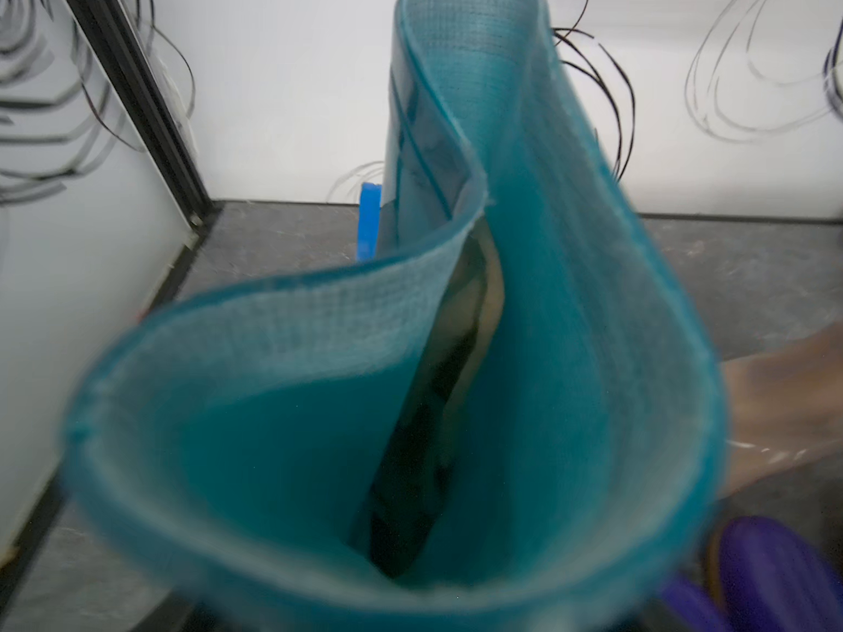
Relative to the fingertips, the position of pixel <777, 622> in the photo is lower.
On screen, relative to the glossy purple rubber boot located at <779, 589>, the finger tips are higher.
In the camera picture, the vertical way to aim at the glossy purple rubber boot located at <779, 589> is down.
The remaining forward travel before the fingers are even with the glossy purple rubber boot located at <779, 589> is 6 cm.
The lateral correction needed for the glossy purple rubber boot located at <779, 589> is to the right.
